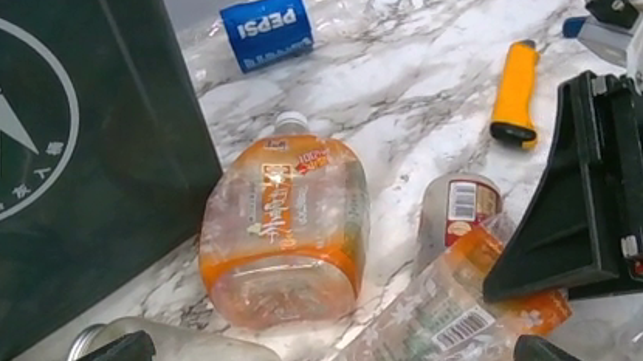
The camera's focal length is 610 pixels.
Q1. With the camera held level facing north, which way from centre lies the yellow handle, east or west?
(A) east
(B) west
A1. (A)

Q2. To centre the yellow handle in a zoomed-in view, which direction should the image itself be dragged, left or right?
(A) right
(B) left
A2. (B)

